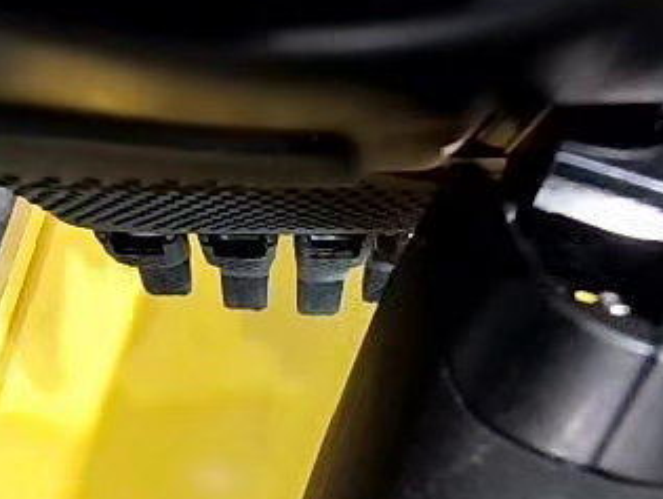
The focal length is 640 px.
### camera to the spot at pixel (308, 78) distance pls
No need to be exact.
2 inches

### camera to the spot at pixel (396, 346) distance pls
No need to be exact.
3 inches

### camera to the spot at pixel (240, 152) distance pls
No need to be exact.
3 inches

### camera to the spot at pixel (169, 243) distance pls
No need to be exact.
5 inches

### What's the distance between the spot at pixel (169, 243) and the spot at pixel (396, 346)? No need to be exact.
3 inches

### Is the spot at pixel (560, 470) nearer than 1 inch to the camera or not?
Nope

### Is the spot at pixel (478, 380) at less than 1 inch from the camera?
Nope

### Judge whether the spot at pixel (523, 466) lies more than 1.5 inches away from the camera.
Yep

